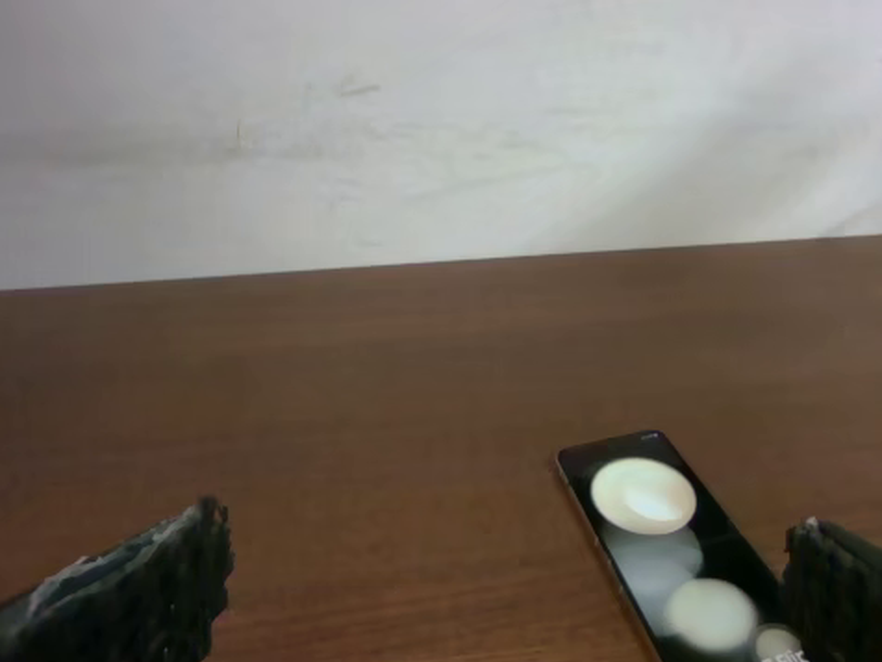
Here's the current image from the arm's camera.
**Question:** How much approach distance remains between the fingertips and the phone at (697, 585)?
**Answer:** Close to 5.1 in.

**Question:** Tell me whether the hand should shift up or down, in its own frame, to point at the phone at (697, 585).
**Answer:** Shift down.

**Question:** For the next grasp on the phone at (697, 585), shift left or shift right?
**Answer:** My answer: right.

